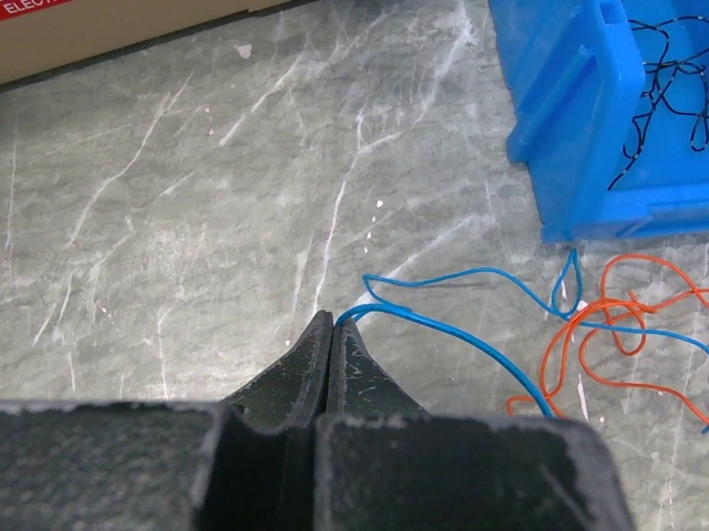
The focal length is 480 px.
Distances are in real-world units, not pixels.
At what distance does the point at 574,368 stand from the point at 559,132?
0.410 feet

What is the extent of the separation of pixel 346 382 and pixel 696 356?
257 mm

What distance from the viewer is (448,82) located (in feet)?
1.001

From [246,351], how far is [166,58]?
19.5 cm

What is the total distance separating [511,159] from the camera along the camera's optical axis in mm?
284

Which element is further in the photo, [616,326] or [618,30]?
[616,326]

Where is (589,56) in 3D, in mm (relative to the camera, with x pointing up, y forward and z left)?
(84, 192, -95)

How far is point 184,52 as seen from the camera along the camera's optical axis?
1.003ft

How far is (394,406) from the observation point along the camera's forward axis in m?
0.079

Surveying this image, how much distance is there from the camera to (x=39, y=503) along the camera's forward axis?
0.030 meters

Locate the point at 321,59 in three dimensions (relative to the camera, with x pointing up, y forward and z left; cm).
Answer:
(13.3, 30.7, 2.1)

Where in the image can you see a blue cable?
(463, 334)

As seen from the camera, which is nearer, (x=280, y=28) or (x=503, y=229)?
(x=503, y=229)

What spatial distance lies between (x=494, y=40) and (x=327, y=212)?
16.5 centimetres

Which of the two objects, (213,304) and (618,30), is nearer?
(618,30)

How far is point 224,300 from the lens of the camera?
0.860 ft

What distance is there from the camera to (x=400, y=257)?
271 millimetres

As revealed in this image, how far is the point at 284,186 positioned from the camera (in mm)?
282
